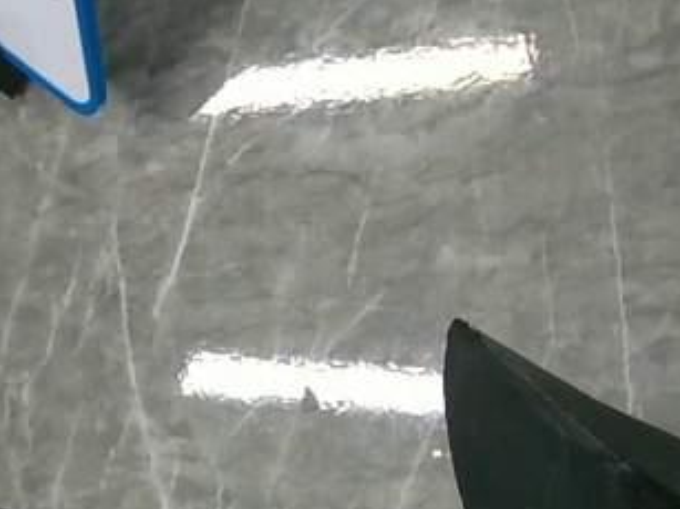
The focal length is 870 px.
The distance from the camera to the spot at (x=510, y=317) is 312 mm.
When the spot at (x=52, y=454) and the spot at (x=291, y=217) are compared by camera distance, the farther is the spot at (x=52, y=454).
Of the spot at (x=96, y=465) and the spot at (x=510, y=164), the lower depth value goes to the spot at (x=510, y=164).
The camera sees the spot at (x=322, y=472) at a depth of 347 mm.
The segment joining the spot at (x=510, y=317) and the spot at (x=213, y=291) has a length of 122 mm.
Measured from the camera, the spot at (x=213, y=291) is 361 mm away.
